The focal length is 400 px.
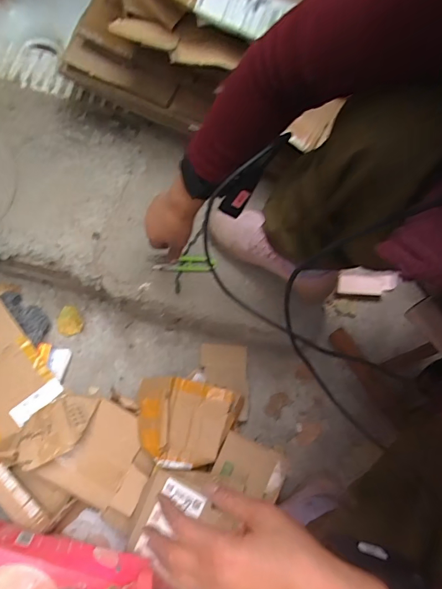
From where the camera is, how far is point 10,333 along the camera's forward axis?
2.384 feet

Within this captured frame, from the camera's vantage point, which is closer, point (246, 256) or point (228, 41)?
point (228, 41)

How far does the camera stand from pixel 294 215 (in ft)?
1.424

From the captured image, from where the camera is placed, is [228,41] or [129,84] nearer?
[228,41]

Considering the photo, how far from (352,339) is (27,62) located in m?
0.851

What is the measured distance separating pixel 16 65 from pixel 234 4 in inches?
18.80

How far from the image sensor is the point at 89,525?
67.6cm

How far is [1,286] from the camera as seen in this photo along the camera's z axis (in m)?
0.788

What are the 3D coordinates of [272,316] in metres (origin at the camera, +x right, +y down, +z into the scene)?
(0.084, 0.046, 0.721)

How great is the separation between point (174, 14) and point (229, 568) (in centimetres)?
70.1

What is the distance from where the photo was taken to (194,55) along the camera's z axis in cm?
61.9

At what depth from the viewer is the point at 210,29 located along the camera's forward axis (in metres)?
0.608

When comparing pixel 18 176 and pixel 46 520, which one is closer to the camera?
pixel 46 520

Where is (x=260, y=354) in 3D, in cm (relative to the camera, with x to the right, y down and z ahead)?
(7.5, 12.9, 82.7)

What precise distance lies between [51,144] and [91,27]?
0.653 feet

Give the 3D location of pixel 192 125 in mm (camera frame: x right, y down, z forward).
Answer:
(-57, -287, 748)

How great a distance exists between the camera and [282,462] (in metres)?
0.665

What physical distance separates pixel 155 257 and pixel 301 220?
0.351m

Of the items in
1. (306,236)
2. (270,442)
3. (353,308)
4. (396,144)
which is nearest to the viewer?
(396,144)

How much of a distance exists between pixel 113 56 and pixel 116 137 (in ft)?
0.426

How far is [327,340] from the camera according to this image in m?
0.843

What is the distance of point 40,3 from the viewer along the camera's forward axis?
3.421ft

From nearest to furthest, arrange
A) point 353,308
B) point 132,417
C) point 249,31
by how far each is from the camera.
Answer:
point 249,31
point 132,417
point 353,308
